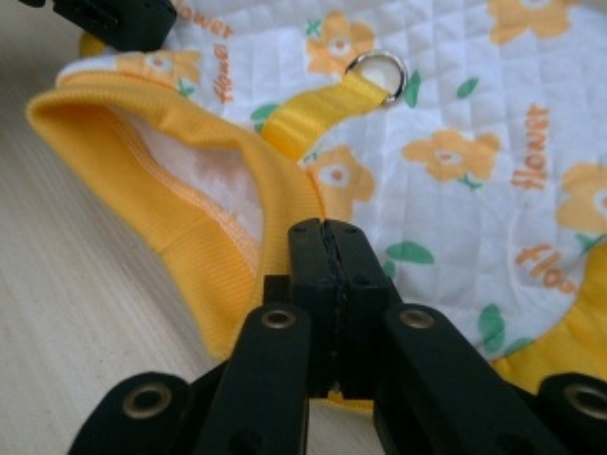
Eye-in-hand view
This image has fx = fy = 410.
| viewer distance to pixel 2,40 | 225 millimetres |
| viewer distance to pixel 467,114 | 146 millimetres |
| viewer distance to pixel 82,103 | 128 millimetres |
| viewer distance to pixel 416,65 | 159 millimetres |
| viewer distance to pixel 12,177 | 180 millimetres |
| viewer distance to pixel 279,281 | 84 millimetres |
